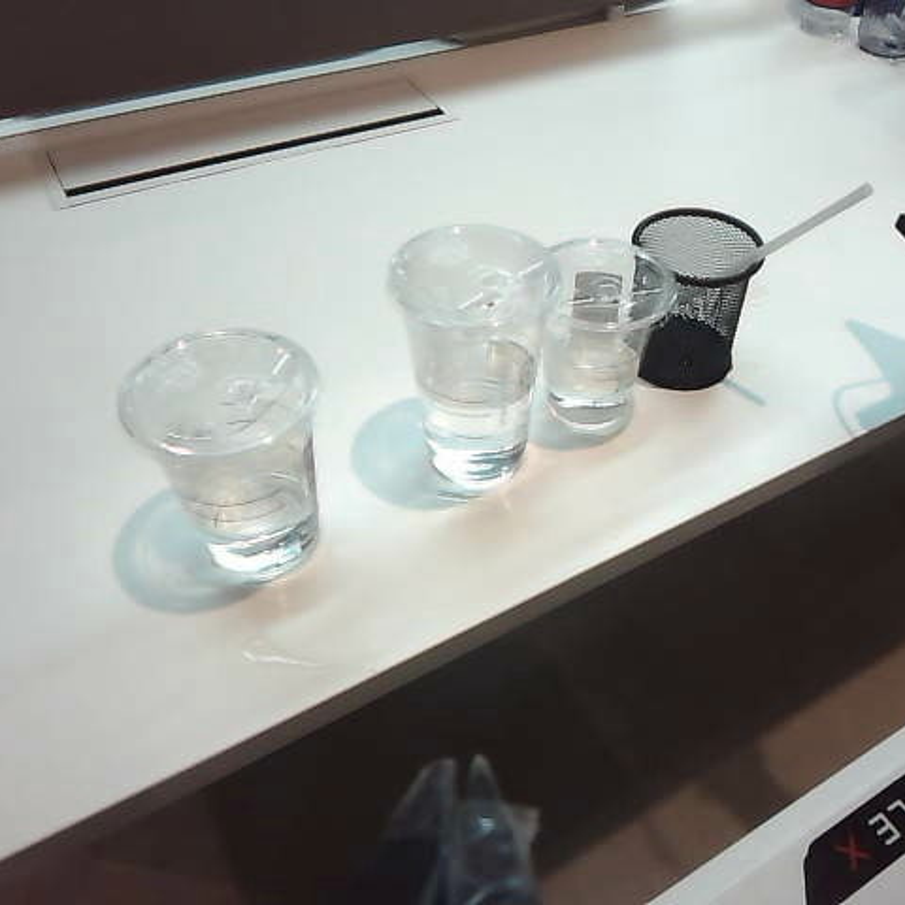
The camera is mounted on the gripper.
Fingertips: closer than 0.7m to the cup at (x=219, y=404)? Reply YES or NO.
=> YES.
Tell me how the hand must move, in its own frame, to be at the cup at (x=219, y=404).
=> Left by 0.156m, down by 0.107m, forward by 0.322m.
